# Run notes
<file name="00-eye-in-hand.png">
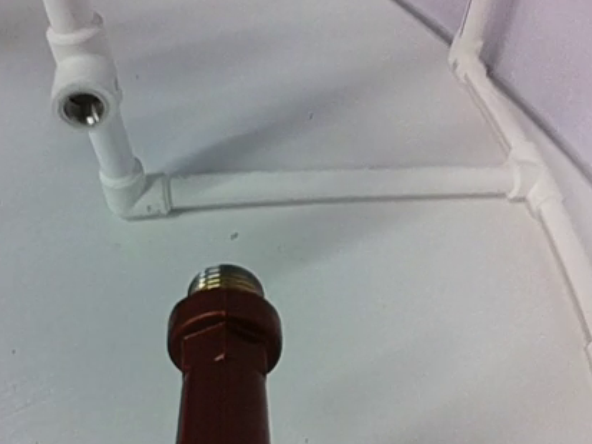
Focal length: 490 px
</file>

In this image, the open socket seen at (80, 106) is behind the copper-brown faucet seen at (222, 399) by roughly six inches.
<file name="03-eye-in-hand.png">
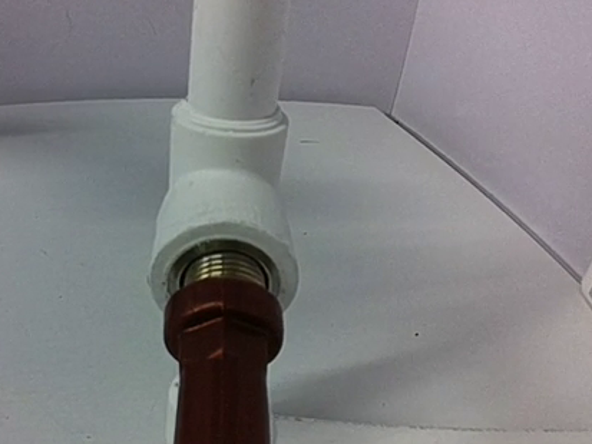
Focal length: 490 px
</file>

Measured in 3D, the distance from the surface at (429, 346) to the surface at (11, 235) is thirteen inches.
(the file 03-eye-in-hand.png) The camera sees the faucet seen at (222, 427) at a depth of three inches.
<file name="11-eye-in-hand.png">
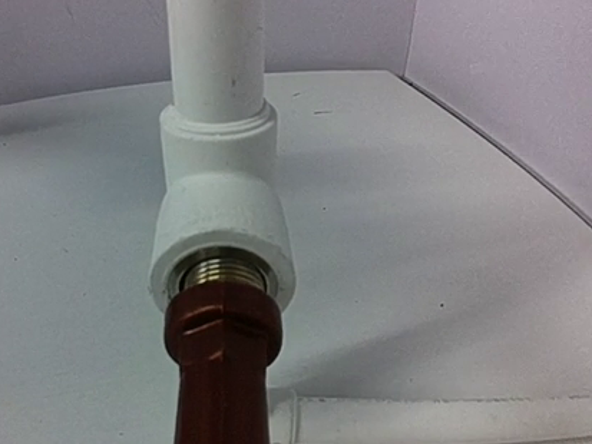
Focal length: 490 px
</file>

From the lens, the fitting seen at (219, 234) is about five inches away.
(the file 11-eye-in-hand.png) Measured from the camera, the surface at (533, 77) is twenty-two inches away.
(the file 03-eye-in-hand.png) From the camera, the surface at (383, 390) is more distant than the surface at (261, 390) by eight inches.
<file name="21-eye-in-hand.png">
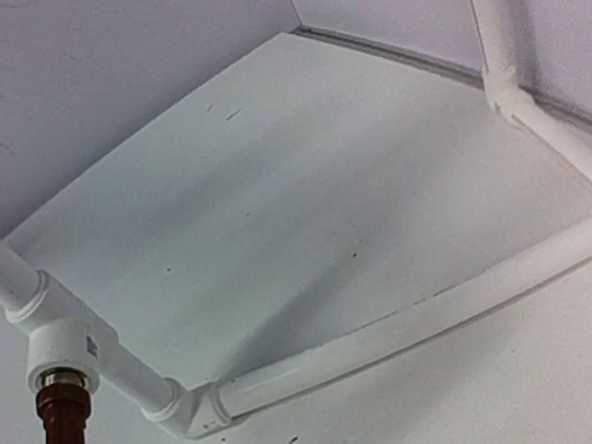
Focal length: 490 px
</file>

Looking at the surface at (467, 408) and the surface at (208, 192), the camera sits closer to the surface at (467, 408).
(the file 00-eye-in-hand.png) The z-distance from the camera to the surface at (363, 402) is twelve inches.
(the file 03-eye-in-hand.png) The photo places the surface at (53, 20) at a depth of twenty-two inches.
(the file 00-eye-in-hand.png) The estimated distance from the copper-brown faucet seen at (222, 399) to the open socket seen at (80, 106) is eight inches.
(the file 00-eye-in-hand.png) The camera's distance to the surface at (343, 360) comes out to thirteen inches.
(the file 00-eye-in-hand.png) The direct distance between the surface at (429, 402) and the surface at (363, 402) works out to two inches.
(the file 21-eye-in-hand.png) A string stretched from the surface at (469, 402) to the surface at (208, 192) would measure fifteen inches.
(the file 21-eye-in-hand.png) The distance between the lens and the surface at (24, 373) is eighteen inches.
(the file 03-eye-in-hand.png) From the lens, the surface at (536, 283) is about seventeen inches away.
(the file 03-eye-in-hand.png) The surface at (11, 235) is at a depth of fourteen inches.
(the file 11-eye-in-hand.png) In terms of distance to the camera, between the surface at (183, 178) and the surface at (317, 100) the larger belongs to the surface at (317, 100).
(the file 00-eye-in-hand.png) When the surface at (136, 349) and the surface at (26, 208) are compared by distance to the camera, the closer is the surface at (136, 349).
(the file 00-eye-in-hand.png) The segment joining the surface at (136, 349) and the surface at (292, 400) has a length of four inches.
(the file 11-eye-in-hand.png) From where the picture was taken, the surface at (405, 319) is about thirteen inches away.
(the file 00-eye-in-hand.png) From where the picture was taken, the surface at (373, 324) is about fourteen inches away.
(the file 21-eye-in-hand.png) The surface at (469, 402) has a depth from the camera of eleven inches.
